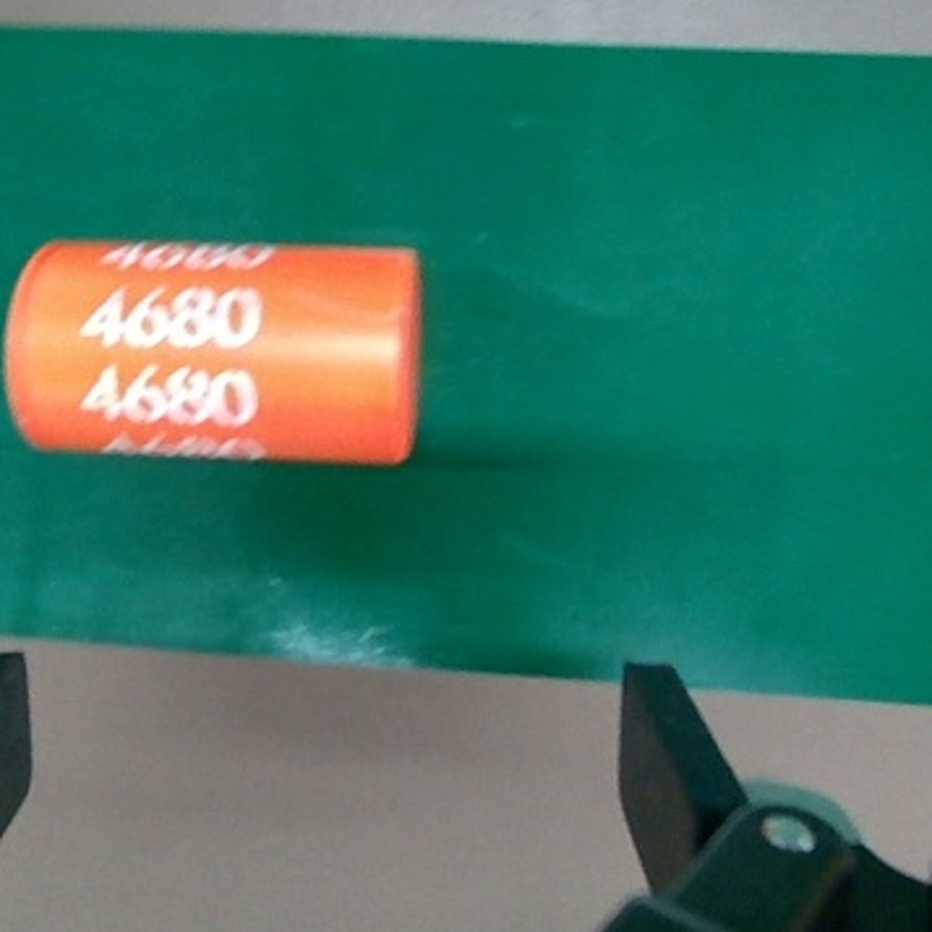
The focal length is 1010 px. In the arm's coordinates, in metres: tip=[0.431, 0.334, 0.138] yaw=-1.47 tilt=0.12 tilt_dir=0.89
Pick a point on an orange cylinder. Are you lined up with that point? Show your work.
Orange cylinder: pixel (215, 356)
Going straight down, the gripper lands at: (380, 560)
Offset right in the picture ≈ -0.001 m
Offset up in the picture ≈ 0.058 m
Picture right, in the arm's axes = (cos(yaw), sin(yaw)) = (cos(-1.47), sin(-1.47)) = (0.101, -0.995)
Picture up, in the arm's axes = (-sin(yaw), cos(yaw)) = (0.995, 0.101)
Move = offset right × picture right + offset up × picture up = -0.001 × (0.101, -0.995) + 0.058 × (0.995, 0.101) = (0.058, 0.007) m
New position = tip + move = (0.431, 0.334) + (0.058, 0.007) = (0.489, 0.341) m
Length of the move = √(0.058² + 0.007²) = 0.058 m
Lined up (within 0.02 m)? 0.058 ≥ 0.02, so no
